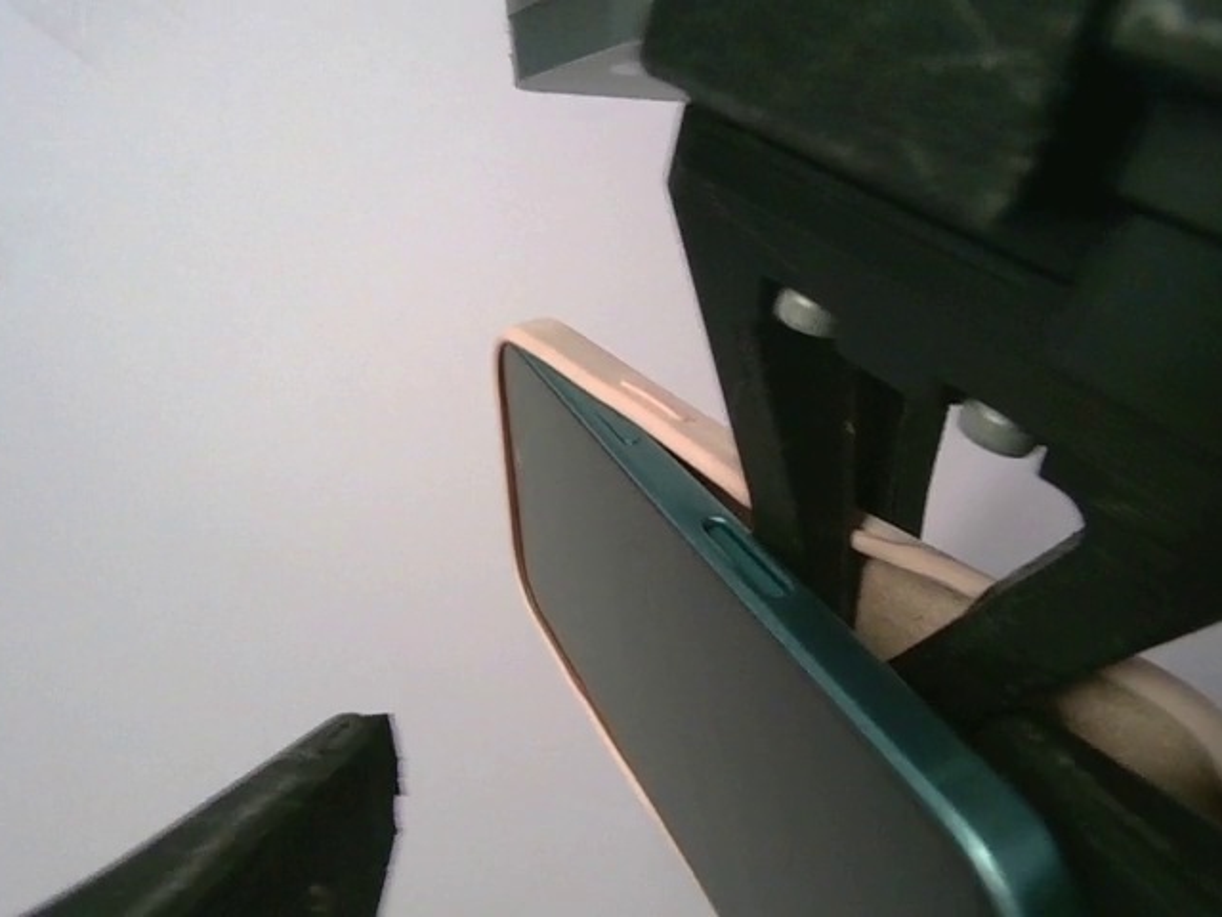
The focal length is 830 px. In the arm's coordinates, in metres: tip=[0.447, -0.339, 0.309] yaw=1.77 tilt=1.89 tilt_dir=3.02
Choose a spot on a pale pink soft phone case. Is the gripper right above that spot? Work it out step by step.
Pale pink soft phone case: pixel (1131, 711)
Where the gripper would land: (787, 864)
Gap right in the picture ~ 0.037 m
Gap up in the picture ~ -0.018 m (as if seen from straight overhead; perspective puts the point's pixel above the landing spot)
Picture right, in the arm's axes = (cos(yaw), sin(yaw)) = (cos(1.77), sin(1.77)) = (-0.198, 0.980)
Picture up, in the arm's axes = (-sin(yaw), cos(yaw)) = (-0.980, -0.198)
Move = gap right * picture right + gap up * picture up = 0.037 * (-0.198, 0.980) + (-0.018) * (-0.980, -0.198) = (0.010, 0.040) m
Target = tip + move = (0.447, -0.339) + (0.010, 0.040) = (0.457, -0.299) m
Length of the move = sqrt(0.010**2 + 0.040**2) = 0.041 m
Lined up (within 0.02 m)? 0.041 >= 0.02, so no
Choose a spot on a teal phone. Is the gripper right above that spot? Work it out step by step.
Teal phone: pixel (827, 801)
Where the gripper would land: (787, 864)
Gap right in the picture ~ 0.009 m
Gap up in the picture ~ -0.007 m (as if seen from straight overhead; perspective puts the point's pixel above the landing spot)
Picture right, in the arm's axes = (cos(yaw), sin(yaw)) = (cos(1.77), sin(1.77)) = (-0.198, 0.980)
Picture up, in the arm's axes = (-sin(yaw), cos(yaw)) = (-0.980, -0.198)
Move = gap right * picture right + gap up * picture up = 0.009 * (-0.198, 0.980) + (-0.007) * (-0.980, -0.198) = (0.005, 0.010) m
Target = tip + move = (0.447, -0.339) + (0.005, 0.010) = (0.452, -0.329) m
Length of the move = sqrt(0.005**2 + 0.010**2) = 0.011 m
Lined up (within 0.02 m)? 0.011 < 0.02, so yes
